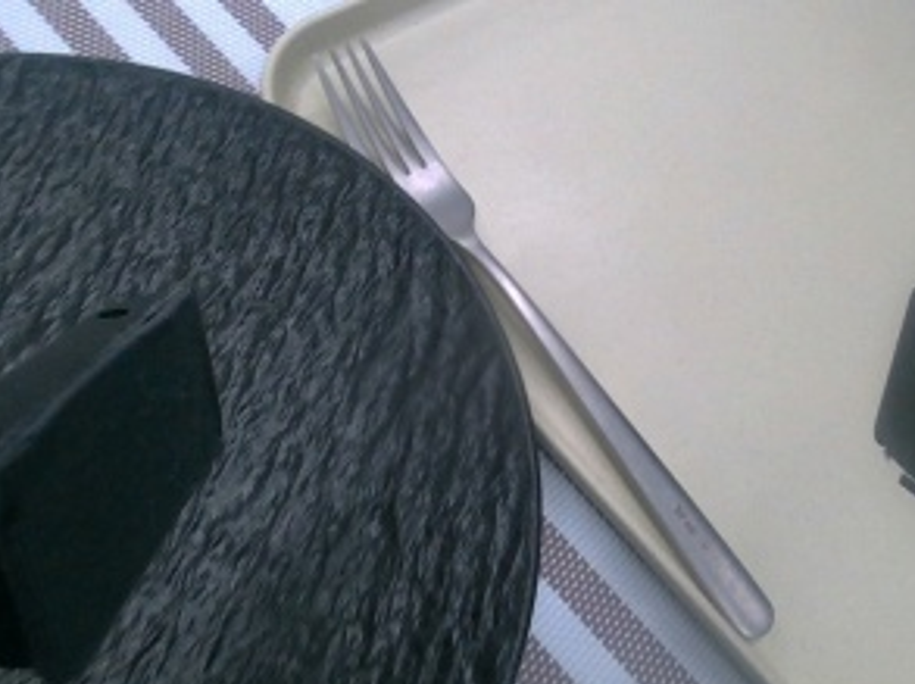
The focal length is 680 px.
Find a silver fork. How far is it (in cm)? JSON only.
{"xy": [379, 129], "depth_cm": 20.2}
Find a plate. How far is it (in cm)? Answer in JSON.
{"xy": [67, 182], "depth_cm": 16.2}
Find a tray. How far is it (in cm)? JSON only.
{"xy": [741, 163], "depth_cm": 23.3}
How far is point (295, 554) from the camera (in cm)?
14.4
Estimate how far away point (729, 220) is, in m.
0.22
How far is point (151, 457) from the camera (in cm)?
7.1
